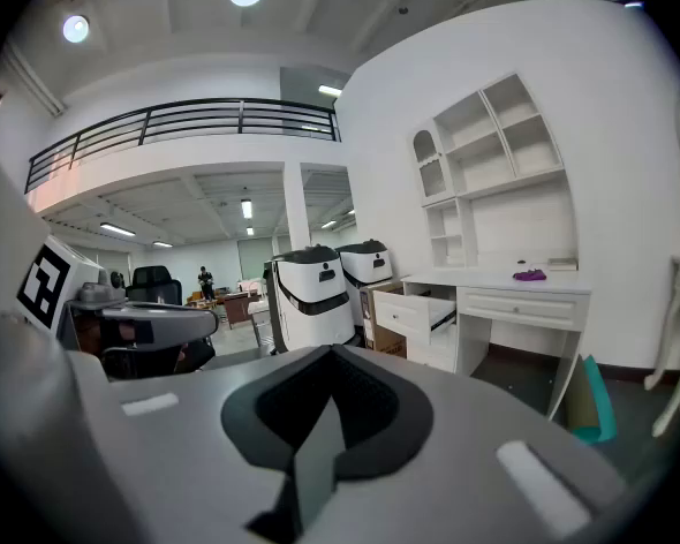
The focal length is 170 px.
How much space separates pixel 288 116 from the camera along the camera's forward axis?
2098 millimetres

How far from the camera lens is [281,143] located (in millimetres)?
1906

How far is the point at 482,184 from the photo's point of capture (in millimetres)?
961

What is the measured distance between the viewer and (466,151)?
34.65 inches

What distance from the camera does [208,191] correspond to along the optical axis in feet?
8.291

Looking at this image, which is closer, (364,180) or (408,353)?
(408,353)

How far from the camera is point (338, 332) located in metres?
1.351

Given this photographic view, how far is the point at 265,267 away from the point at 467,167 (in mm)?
1847

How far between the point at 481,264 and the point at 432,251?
0.381m

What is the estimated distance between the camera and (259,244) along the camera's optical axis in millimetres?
5547

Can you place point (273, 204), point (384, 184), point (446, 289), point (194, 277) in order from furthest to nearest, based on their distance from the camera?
point (194, 277)
point (273, 204)
point (384, 184)
point (446, 289)

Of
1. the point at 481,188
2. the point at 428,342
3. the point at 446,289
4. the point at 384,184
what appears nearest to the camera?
the point at 428,342

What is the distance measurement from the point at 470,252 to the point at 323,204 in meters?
4.340

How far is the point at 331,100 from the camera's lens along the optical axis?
226.4 cm

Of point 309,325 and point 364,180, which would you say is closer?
point 309,325

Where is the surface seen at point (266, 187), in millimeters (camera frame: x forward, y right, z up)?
(2919, -1387, 1594)

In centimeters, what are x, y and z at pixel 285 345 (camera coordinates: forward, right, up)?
(138.5, -46.0, -62.4)

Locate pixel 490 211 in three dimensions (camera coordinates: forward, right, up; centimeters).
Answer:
(96.6, 107.0, 41.4)

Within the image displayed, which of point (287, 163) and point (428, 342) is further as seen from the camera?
point (287, 163)

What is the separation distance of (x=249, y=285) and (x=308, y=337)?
3139 millimetres

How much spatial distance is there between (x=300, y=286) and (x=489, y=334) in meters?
1.520

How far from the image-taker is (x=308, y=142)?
6.832 ft

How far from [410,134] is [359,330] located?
1.805 metres
